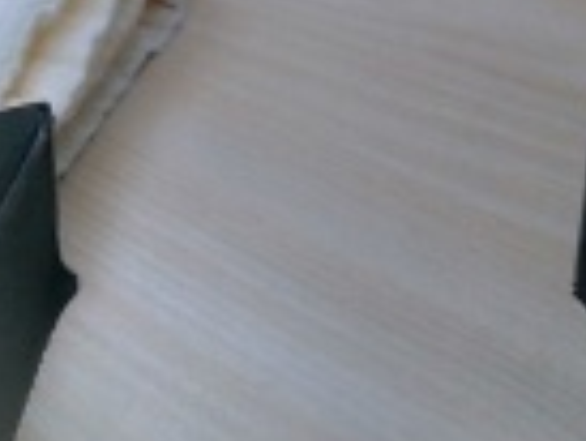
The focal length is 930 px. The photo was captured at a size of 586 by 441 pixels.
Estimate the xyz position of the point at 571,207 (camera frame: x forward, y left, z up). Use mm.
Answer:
(181, -53, 3)

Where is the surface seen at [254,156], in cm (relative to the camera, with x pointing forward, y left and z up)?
(19.6, 0.8, 1.4)

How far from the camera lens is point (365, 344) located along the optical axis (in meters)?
0.17

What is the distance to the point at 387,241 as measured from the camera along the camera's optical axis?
182 millimetres

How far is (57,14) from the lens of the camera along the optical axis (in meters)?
0.20

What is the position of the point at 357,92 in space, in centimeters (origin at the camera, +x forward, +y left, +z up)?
(20.2, -1.4, 2.8)

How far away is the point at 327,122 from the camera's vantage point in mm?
199

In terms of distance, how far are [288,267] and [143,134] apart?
0.157 ft

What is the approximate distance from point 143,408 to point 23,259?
0.09m

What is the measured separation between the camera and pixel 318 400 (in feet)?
0.55

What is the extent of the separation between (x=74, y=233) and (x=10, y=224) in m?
0.11

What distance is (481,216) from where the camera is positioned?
183mm

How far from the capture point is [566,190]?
7.22 inches

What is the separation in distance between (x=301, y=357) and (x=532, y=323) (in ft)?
0.14

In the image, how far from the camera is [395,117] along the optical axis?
197 mm

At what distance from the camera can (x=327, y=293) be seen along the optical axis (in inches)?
7.00
